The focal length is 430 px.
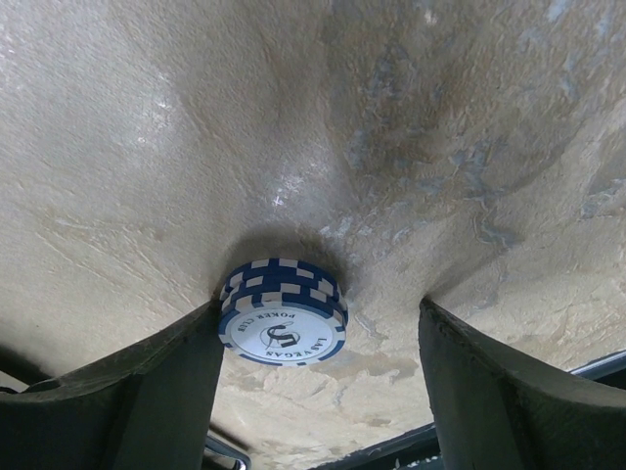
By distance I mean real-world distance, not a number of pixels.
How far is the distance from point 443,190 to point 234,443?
219mm

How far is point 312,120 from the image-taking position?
95 millimetres

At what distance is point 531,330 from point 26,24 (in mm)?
174

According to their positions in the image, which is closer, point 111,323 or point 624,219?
point 624,219

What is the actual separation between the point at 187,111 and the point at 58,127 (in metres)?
0.031

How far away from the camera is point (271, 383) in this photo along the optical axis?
0.197 metres

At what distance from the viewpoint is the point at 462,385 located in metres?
0.103

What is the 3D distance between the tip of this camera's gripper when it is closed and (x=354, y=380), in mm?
61

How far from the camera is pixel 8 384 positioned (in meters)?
0.172

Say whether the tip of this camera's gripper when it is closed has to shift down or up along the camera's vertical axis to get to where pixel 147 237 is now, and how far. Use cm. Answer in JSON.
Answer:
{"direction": "up", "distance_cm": 2.7}

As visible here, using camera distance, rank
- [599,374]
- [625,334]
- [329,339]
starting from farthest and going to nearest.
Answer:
[599,374] → [625,334] → [329,339]

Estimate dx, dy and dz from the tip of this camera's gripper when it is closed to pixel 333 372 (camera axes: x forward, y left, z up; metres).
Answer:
(0.040, -0.006, -0.033)

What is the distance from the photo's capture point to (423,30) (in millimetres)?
80

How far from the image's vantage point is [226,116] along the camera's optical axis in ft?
0.313

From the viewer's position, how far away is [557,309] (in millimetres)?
147

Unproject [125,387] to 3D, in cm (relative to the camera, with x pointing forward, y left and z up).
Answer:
(7.6, 3.3, -2.7)

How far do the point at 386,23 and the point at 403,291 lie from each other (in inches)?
3.40

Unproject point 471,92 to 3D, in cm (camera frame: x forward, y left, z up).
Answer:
(8.9, -3.4, 3.0)

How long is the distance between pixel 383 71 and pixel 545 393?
0.067m

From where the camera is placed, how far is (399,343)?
0.546 ft

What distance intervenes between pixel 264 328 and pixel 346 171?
5.6cm

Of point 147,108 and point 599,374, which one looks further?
point 599,374

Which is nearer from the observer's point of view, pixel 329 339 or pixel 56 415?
pixel 56 415

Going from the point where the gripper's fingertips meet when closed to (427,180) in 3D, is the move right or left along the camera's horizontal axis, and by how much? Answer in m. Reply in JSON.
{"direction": "right", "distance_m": 0.026}

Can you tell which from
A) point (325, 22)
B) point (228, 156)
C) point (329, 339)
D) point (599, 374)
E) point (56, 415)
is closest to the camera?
point (56, 415)

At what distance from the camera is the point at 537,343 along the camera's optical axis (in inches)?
6.48

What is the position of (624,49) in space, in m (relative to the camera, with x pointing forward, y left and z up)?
(0.081, -0.061, 0.036)
